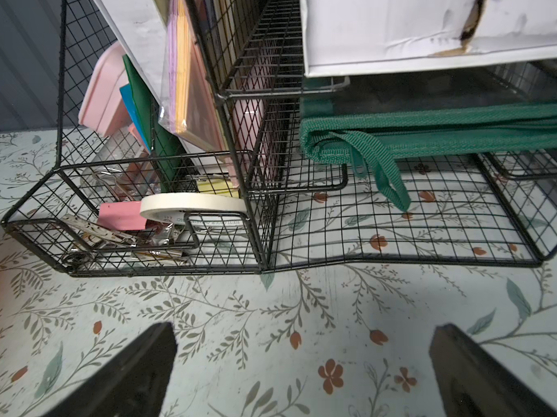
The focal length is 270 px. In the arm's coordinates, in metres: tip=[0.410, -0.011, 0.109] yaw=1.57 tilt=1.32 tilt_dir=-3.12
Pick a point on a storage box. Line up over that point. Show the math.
Storage box: pixel (405, 7)
Going straight down, the gripper lands at: (321, 415)
Offset right in the image ≈ 0.051 m
Offset up in the image ≈ 0.102 m
Image right, in the arm's axes = (cos(yaw), sin(yaw)) = (cos(1.57), sin(1.57)) = (0.001, 1.000)
Image up, in the arm's axes = (-sin(yaw), cos(yaw)) = (-1.000, 0.001)
Move = offset right × image right + offset up × image up = 0.051 × (0.001, 1.000) + 0.102 × (-1.000, 0.001) = (-0.102, 0.051) m
Target = tip + move = (0.410, -0.011) + (-0.102, 0.051) = (0.308, 0.040) m
Distance to move = √((-0.102)² + 0.051²) = 0.114 m
Already lined up (within 0.02 m)? 0.114 ≥ 0.02, so no
